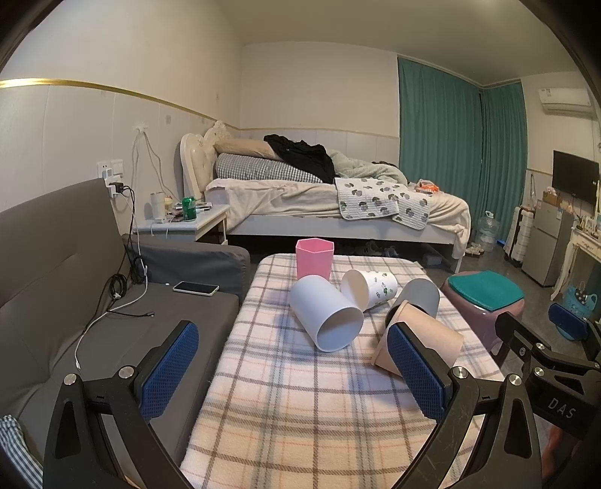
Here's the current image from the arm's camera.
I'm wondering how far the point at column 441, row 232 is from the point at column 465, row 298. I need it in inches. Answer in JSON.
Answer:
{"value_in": 46.9}
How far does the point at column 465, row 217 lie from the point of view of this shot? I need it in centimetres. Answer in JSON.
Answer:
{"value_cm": 135.0}
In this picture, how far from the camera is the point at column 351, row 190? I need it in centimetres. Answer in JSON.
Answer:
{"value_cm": 142.0}
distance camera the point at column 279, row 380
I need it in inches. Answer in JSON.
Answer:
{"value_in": 9.5}
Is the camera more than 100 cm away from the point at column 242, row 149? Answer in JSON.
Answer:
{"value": true}
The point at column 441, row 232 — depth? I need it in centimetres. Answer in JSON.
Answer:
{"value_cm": 142.3}
